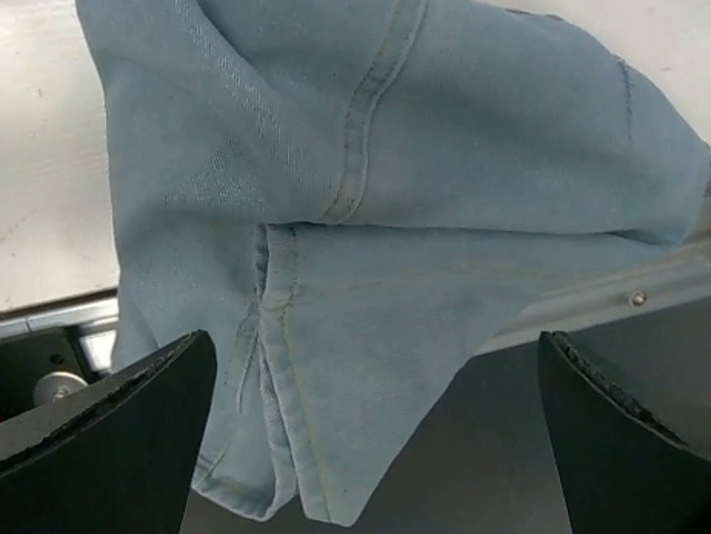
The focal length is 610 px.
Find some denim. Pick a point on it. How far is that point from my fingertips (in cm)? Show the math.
Where the fingertips would meet: pixel (378, 345), depth ≈ 14.9 cm
Denim: pixel (368, 160), depth ≈ 24.4 cm
Forward = object depth - fingertip depth = 24.4 - 14.9 = 9.5 cm
Right of the fingertips ≈ -0.7 cm
Down from the fingertips ≈ -6.3 cm
Straight-line distance = √(forward² + right² + down²) = √(9.5² + (-0.7)² + (-6.3)²) = 11.4 cm
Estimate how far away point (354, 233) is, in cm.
26.0
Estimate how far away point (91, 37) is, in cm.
22.8
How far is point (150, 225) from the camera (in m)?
0.26
